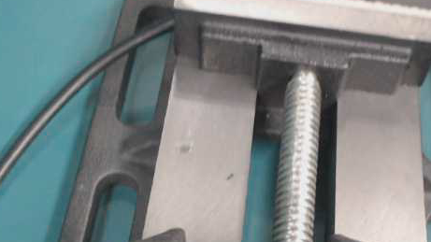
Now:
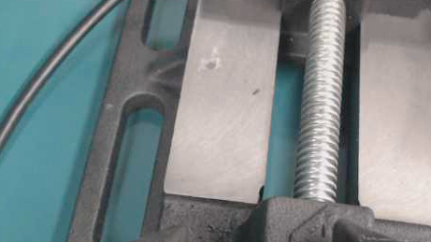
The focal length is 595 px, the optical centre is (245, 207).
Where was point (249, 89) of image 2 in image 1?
[223, 172]
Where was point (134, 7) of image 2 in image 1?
[108, 82]
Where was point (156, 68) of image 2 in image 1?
[131, 146]
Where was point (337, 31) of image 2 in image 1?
[312, 115]
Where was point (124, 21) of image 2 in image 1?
[98, 95]
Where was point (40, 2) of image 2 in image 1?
[14, 74]
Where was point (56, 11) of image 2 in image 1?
[30, 84]
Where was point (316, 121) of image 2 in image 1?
[290, 212]
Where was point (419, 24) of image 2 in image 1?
[397, 99]
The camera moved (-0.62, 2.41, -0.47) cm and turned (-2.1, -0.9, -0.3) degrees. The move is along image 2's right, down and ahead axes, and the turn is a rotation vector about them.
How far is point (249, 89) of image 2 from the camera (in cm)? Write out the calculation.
Match in image 1: (223, 172)
Lens distortion: small
With the camera's turn undone = (223, 172) rotated by (2.1, 0.9, 0.3) degrees = (233, 150)
Shift in y = 150 - 89 = 61 px
Pixels from centre = 150 - 207 = -57 px
Depth = (focal length * move down - pixels from centre * move ahead) / shift = (595 * 2.41 - (-57) * (-0.47)) / 61 = (1433.95 - 26.79) / 61 = 1407.16 / 61 = 23.1 cm
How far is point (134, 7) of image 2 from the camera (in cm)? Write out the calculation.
Match in image 1: (108, 82)
Lens distortion: small
With the camera's turn undone = (108, 82) rotated by (2.1, 0.9, 0.3) degrees = (117, 59)
Shift in y = 59 - 7 = 52 px
Pixels from centre = 59 - 207 = -148 px
Depth = (focal length * move down - pixels from centre * move ahead) / shift = (595 * 2.41 - (-148) * (-0.47)) / 52 = (1433.95 - 69.56) / 52 = 1364.39 / 52 = 26.2 cm
